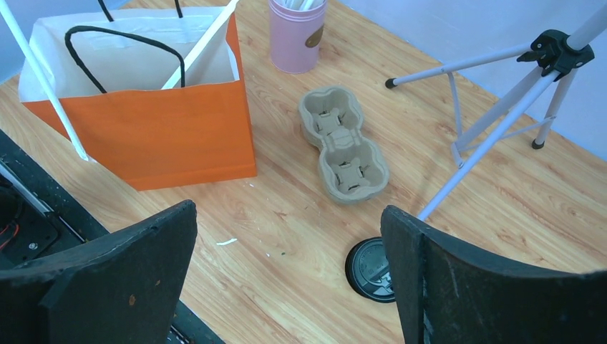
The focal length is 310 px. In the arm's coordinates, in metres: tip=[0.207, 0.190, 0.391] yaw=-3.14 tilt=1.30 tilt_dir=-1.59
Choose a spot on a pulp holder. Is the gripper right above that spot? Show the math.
Pulp holder: at (353, 166)
Where the gripper would land: (281, 278)
Gap right in the picture ≈ 0.121 m
Gap up in the picture ≈ 0.184 m
Picture right, in the arm's axes = (cos(yaw), sin(yaw)) = (cos(-3.14), sin(-3.14)) = (-1.000, -0.002)
Picture up, in the arm's axes = (-sin(yaw), cos(yaw)) = (0.002, -1.000)
Move = gap right · picture right + gap up · picture up = 0.121 · (-1.000, -0.002) + 0.184 · (0.002, -1.000) = (-0.121, -0.184) m
Target = tip + move = (0.207, 0.190) + (-0.121, -0.184) = (0.086, 0.006) m
Length of the move = √((-0.121)² + (-0.184)²) = 0.220 m
Lined up (within 0.02 m)? 0.220 ≥ 0.02, so no
